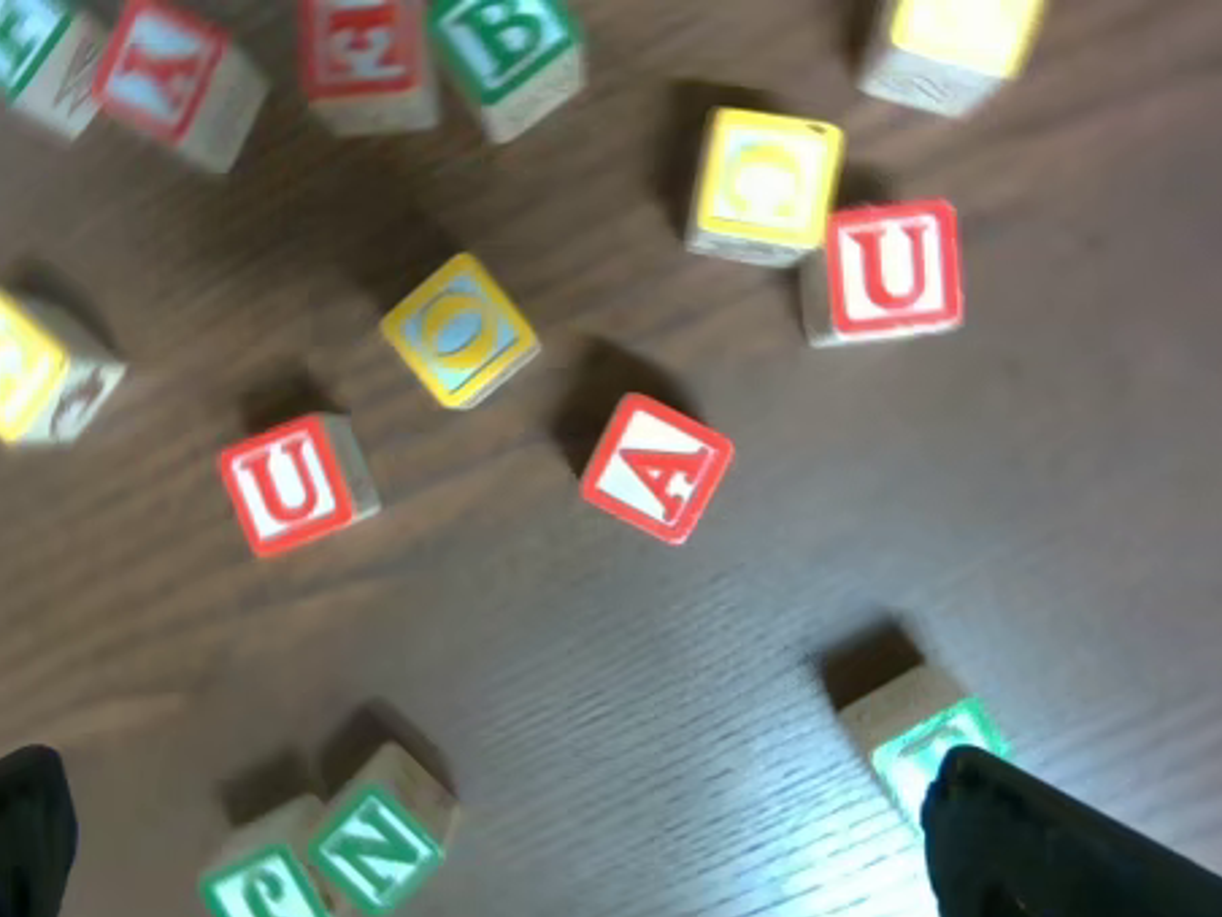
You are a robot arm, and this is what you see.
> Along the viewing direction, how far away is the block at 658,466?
I'd estimate 220 mm.
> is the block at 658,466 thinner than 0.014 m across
no
